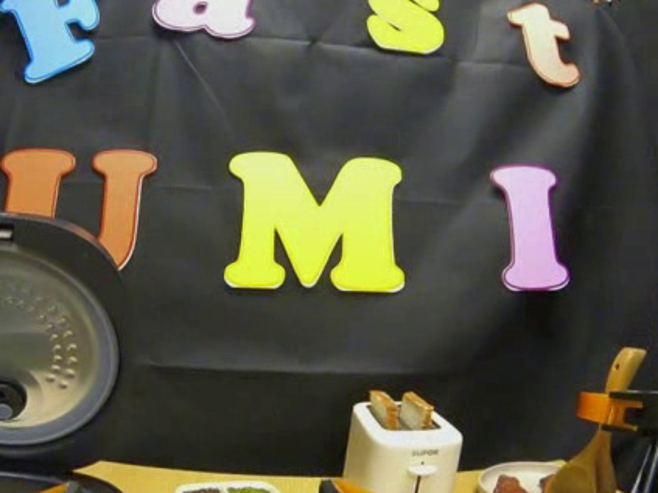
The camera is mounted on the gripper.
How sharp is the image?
The image is a little soft, but the main shapes are easy to make out.
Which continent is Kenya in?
Kenya is in Africa.
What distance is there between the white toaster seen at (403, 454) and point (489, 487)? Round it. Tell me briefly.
approx 25 cm
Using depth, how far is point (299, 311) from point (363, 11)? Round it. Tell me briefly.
Just about 71 cm.
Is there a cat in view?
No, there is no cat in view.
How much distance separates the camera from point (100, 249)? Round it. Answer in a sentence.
The camera is 31 cm from point (100, 249).
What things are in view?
Colourful letters, black backdrop, toaster with bread, round lid, wooden utensil, food dishes
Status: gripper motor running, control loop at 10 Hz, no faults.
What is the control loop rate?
The control loop rate is 10 Hz.
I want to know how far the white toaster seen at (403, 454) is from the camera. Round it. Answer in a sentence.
That's 50 cm.
